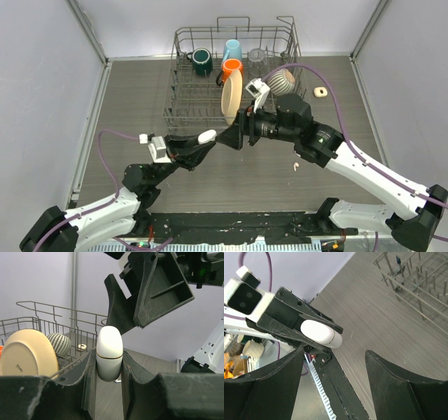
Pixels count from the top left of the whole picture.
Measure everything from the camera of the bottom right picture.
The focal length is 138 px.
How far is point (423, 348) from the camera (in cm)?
35.7
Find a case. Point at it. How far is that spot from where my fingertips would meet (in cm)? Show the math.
Where the fingertips would meet: at (334, 352), depth ≈ 14.9 cm
Case: at (321, 333), depth ≈ 15.6 cm
Ahead = object depth - fingertip depth = 15.6 - 14.9 = 0.7 cm
Right of the fingertips ≈ -1.4 cm
Down from the fingertips ≈ -2.0 cm
Distance = √(ahead² + right² + down²) = √(0.7² + (-1.4)² + (-2.0)²) = 2.5 cm
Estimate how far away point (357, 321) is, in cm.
50.3
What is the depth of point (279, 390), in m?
0.088
